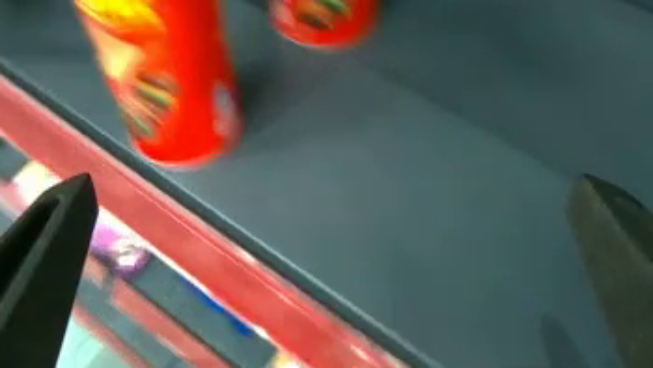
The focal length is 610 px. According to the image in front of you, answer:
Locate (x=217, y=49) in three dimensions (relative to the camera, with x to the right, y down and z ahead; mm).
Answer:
(-51, -62, 286)

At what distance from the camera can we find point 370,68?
0.394m

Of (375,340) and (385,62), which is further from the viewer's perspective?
(385,62)

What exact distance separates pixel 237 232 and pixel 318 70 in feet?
0.409

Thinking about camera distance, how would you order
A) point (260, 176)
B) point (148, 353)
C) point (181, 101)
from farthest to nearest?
point (148, 353) > point (260, 176) > point (181, 101)

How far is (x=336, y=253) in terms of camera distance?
32.2 cm

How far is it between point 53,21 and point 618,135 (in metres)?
0.369

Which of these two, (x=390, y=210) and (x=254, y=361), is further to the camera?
(x=254, y=361)

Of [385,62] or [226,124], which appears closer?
[226,124]

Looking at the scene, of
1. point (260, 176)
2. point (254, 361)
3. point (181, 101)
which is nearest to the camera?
point (181, 101)

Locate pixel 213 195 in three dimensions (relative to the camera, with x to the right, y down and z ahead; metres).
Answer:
(-0.064, 0.007, 0.339)

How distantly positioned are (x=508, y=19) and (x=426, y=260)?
0.625ft

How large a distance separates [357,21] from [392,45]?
3.0cm

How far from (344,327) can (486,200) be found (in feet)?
0.353

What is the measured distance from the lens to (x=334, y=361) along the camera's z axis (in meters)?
0.319

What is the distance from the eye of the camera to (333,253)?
1.057 feet

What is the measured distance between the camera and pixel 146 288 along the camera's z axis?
745 millimetres

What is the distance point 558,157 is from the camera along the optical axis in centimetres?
36.2

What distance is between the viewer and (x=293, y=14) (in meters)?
0.387

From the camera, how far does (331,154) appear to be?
357mm

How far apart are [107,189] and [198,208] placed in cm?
7.0

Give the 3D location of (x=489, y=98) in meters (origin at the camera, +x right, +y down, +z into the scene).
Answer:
(0.098, -0.051, 0.384)

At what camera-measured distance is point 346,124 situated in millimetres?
369
